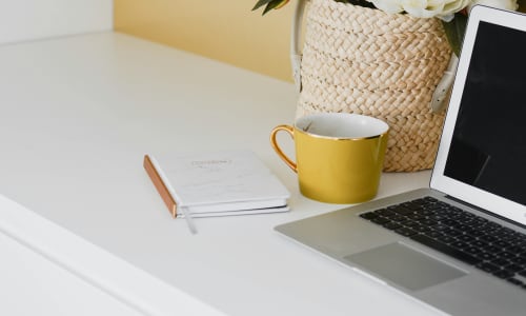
Query: Depth of the mug rim from the viewer, in metres?
Result: 1.41 metres
Query: Depth of the yellow mug from the viewer, in metres?
Result: 1.35 metres
Query: Depth of the black keyboard key at 445,249 from the viewer, in metres?
Result: 1.27 metres
Query: Depth of the notebook at 216,183 from the viewer, in metres?
Result: 1.37 metres
Query: Depth of the laptop trackpad from the viewer, in metres?
Result: 1.24 metres
Query: Depth of the spot at 186,195 from the viewer, in metres?
Result: 1.33 metres
